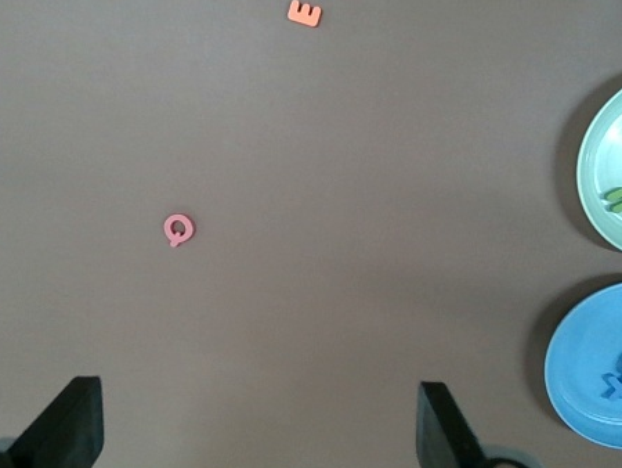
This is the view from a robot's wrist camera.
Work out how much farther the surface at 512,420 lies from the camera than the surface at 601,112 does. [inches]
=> 4.4
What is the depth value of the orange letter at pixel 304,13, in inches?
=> 21.2
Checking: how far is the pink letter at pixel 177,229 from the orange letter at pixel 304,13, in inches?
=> 10.7
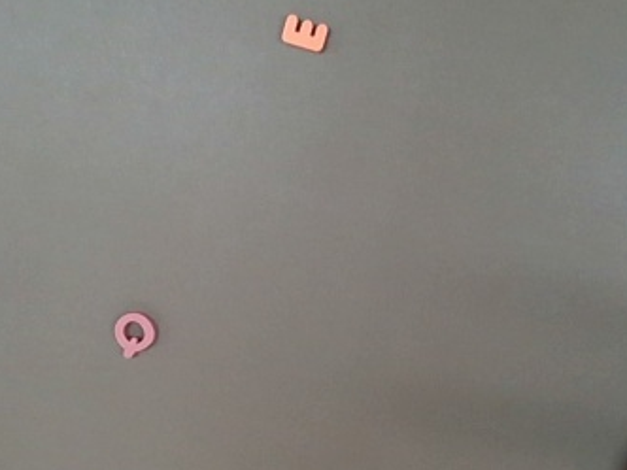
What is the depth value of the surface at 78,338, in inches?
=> 23.6
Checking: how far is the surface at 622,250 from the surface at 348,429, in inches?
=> 10.1
